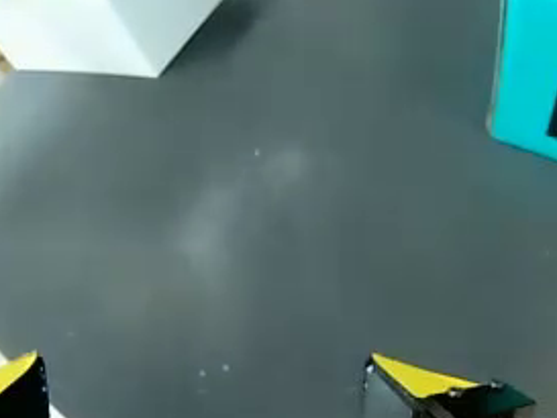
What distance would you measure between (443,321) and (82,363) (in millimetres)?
285

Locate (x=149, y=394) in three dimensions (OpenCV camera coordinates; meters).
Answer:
(-0.093, 0.141, 0.294)

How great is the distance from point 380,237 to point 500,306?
10.6 centimetres

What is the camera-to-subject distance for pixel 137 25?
447mm

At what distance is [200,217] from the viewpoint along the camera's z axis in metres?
0.372

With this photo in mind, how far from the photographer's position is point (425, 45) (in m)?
0.419

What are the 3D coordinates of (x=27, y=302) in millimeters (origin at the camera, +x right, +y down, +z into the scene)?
(-245, 94, 367)

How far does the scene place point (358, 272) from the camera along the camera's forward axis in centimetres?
31.0

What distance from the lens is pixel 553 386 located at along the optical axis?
0.751 feet

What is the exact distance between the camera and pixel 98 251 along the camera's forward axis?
378mm

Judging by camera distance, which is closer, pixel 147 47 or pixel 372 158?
pixel 372 158

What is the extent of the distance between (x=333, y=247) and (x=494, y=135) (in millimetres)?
172

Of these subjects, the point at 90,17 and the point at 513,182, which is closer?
the point at 513,182

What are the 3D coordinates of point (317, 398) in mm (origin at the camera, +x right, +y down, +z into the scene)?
(29, 125, 268)

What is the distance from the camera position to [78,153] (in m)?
0.464

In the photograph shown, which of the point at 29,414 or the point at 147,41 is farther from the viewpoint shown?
the point at 147,41

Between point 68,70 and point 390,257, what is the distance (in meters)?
0.538

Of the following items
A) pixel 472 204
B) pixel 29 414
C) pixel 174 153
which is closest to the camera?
pixel 29 414

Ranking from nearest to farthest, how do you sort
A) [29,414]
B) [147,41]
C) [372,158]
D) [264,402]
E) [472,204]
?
[29,414], [264,402], [472,204], [372,158], [147,41]

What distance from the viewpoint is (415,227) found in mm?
318

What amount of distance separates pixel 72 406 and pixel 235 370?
0.146 metres

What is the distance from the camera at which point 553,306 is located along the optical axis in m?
0.257

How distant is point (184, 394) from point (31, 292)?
0.665 ft
